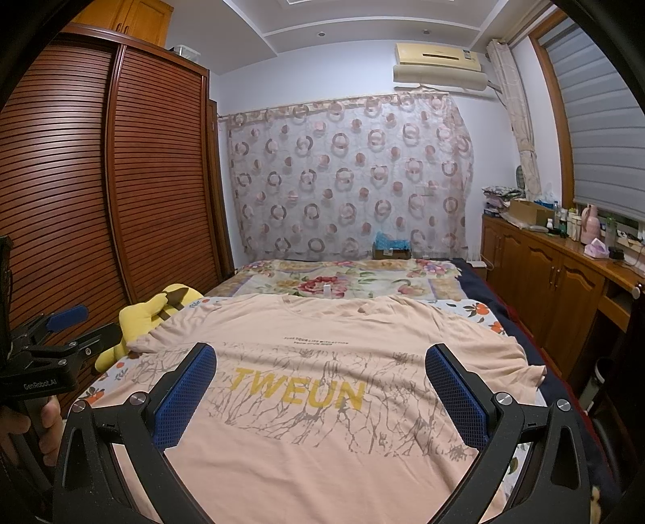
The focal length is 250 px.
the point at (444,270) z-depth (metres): 1.27
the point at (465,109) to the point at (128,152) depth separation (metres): 0.83
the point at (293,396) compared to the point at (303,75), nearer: point at (293,396)
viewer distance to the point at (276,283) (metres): 1.32
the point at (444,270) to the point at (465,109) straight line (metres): 1.51
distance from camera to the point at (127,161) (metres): 0.71
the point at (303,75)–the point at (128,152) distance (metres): 1.73
